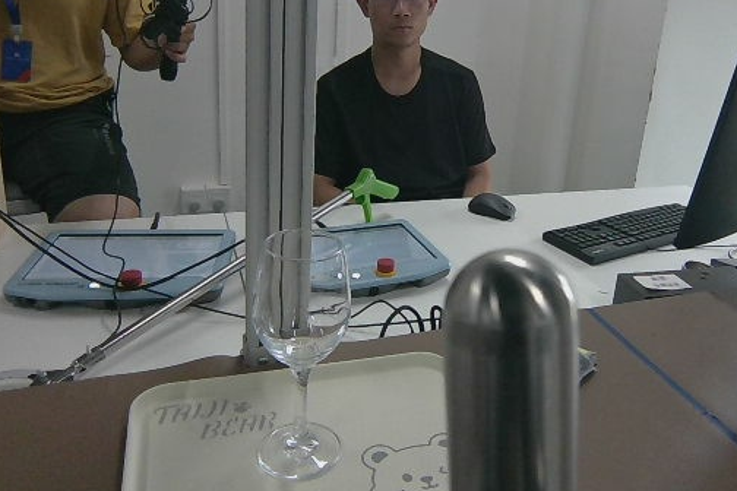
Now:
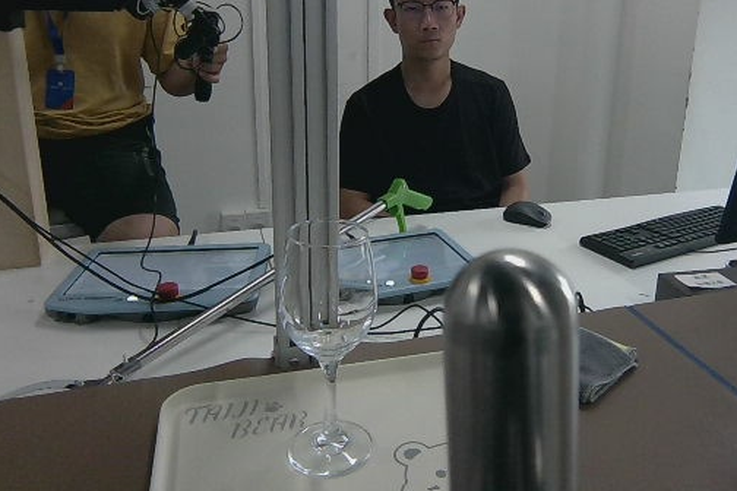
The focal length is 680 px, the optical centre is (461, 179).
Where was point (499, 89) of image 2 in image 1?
[468, 79]
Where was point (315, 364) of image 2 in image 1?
[284, 366]
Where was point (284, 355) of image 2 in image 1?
[253, 354]
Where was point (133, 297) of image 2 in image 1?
[95, 284]
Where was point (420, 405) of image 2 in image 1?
[387, 407]
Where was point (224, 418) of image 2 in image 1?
[193, 418]
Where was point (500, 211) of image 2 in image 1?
[466, 202]
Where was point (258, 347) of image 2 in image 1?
[223, 339]
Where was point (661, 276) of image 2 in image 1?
[621, 277]
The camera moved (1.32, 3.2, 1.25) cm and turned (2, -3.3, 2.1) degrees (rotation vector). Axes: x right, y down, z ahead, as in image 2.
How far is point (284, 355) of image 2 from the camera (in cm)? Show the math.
In image 1: (253, 354)
Lens distortion: small
With the camera's turn undone = (253, 354) rotated by (-2, 3.3, -2.1) degrees = (300, 383)
Shift in y = 383 - 355 = 28 px
Pixels from centre = 383 - 179 = 204 px
Depth = (focal length * move down - pixels from centre * move ahead) / shift = (680 * 3.2 - 204 * 1.25) / 28 = (2176 - 255) / 28 = 1921 / 28 = 68.6 cm
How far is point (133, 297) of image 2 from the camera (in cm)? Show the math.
In image 1: (95, 284)
Lens distortion: small
With the camera's turn undone = (95, 284) rotated by (-2, 3.3, -2.1) degrees = (146, 317)
Shift in y = 317 - 297 = 20 px
Pixels from centre = 317 - 179 = 138 px
Depth = (focal length * move down - pixels from centre * move ahead) / shift = (680 * 3.2 - 138 * 1.25) / 20 = (2176 - 172.5) / 20 = 2003.5 / 20 = 100.2 cm
